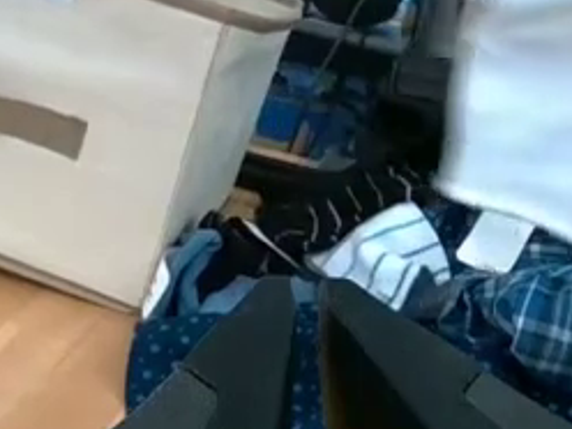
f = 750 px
(1) Can you tell how far point <157, 347> is from the camera?
Solution: 0.440 m
(2) Camera-to-point <303, 160> range?
Solution: 0.904 m
(3) Camera-wise, point <109, 47> or point <441, 31>, which is closer?
Solution: point <109, 47>
(4) What depth does the camera see point <123, 363> at?
Solution: 0.442 m
(5) Depth reading at point <68, 393>?
Solution: 0.404 m
